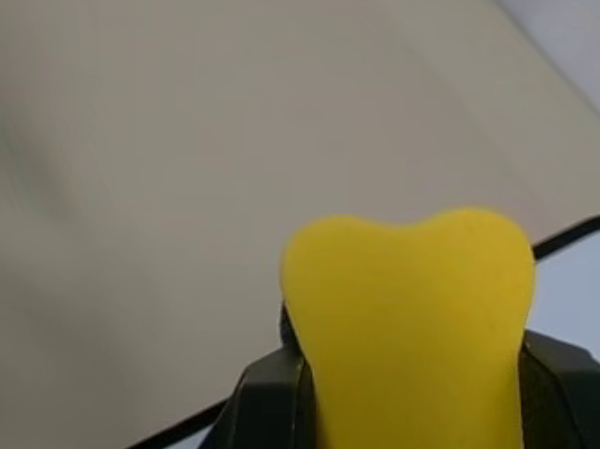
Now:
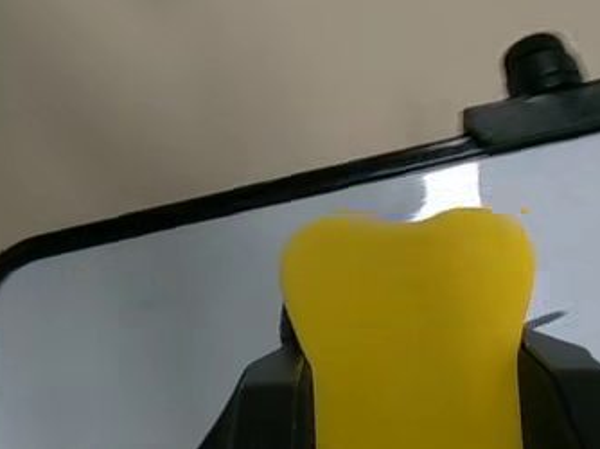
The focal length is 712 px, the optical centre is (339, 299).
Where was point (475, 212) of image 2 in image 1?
moved
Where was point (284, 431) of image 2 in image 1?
on the gripper
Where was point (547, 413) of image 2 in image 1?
on the gripper
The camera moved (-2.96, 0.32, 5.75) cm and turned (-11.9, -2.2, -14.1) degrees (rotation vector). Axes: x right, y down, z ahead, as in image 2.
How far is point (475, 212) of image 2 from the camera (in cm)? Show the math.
Same point in image 1: it moved, so can't triangulate
Depth: about 9.7 cm
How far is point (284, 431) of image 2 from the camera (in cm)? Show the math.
Same point in image 1: it moves with the camera, so can't triangulate
Depth: about 7.4 cm
